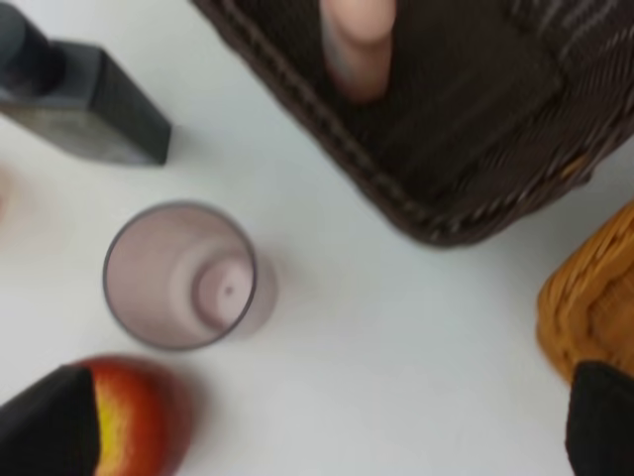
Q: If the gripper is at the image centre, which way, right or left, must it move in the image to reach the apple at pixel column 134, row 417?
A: left
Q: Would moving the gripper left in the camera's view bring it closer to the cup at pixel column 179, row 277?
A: yes
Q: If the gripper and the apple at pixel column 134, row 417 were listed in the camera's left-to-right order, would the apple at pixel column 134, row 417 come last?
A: no
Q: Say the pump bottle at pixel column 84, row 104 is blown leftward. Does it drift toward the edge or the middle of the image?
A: the edge
